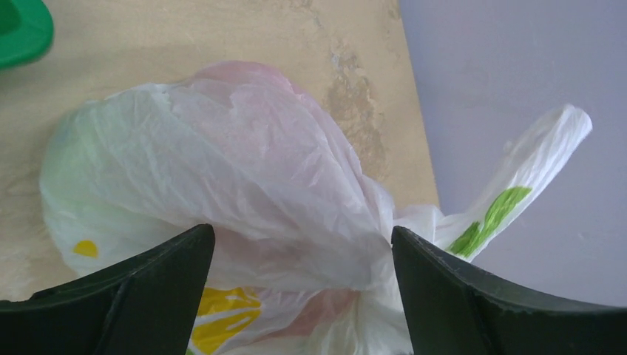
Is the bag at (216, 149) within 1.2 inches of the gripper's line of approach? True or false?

false

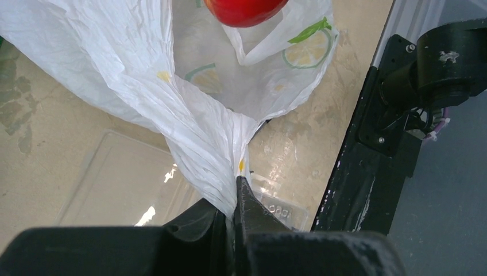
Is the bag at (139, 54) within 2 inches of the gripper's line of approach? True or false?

false

